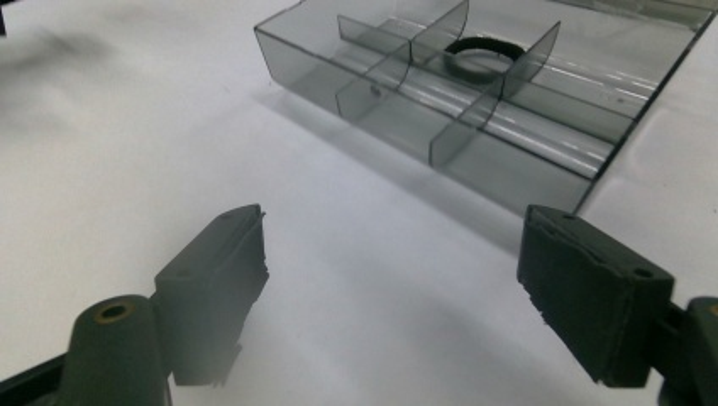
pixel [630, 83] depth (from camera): 19.4cm
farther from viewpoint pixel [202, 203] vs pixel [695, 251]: pixel [202, 203]
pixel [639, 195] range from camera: 15.8cm
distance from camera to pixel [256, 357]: 13.6cm
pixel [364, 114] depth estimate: 17.9cm
